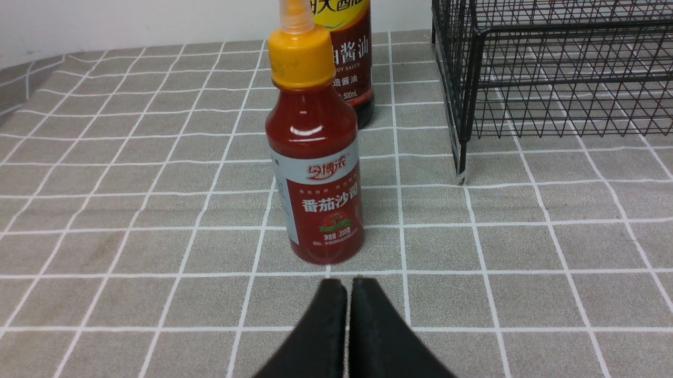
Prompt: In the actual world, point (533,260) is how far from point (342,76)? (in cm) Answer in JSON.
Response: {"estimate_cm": 20.0}

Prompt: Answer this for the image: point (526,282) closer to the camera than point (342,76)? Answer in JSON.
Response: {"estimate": true}

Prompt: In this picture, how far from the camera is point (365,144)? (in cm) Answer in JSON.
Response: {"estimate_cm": 41.5}

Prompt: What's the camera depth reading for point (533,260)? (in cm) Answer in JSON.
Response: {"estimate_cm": 30.4}

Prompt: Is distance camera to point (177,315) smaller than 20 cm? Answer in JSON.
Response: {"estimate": false}

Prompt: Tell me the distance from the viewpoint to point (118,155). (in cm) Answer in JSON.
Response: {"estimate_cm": 43.2}

